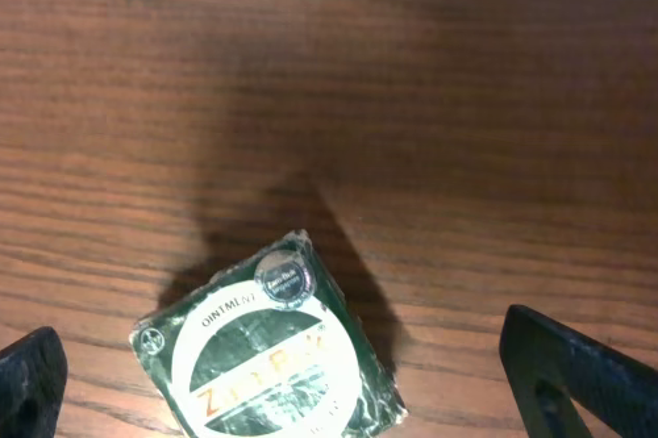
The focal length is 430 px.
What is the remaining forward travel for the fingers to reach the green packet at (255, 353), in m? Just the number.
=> 0.019
